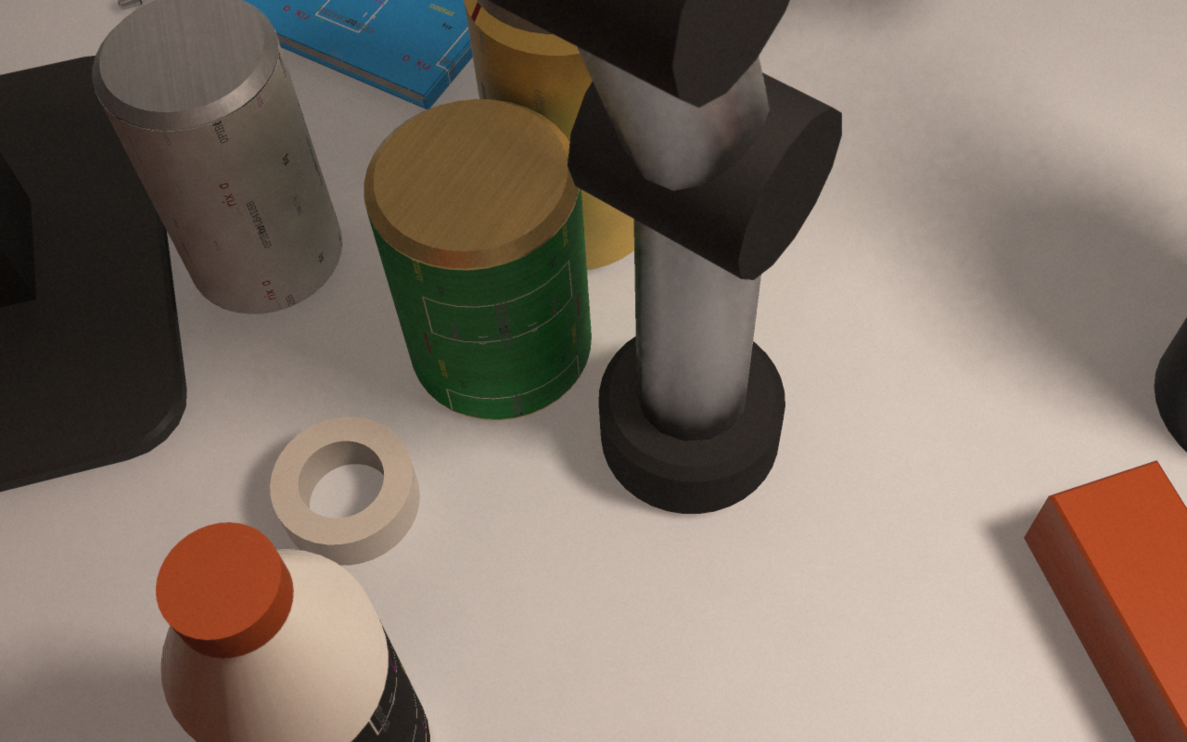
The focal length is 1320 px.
Input: Depth of the bottle at (276, 646) from the viewer?
Options: 32.6 cm | 54.7 cm | 91.7 cm
Output: 32.6 cm
Input: What depth would a depth sensor at the camera report for the spot at pixel (712, 596)?
Options: 15.2 cm | 27.0 cm | 48.0 cm | 85.3 cm
Output: 48.0 cm
Input: The can at (484, 255) — depth?
Options: 42.9 cm | 87.9 cm | 180.2 cm | 369.3 cm
Output: 42.9 cm
Input: What distance is the spot at pixel (350, 48) from the camera at?
Options: 92.9 cm | 139.9 cm | 41.0 cm | 61.7 cm
Output: 61.7 cm
Input: Is the spot at pixel (716, 571) less than 70 cm from the camera?
Options: No | Yes
Output: Yes
Input: Could you estimate how far the spot at pixel (598, 295) is from the camera?
Options: 85.6 cm | 55.1 cm
Output: 55.1 cm
Input: What is the distance between the can at (484, 255) and the spot at pixel (712, 596), measured point to point?
Options: 8.4 cm | 15.2 cm | 4.6 cm
Output: 15.2 cm
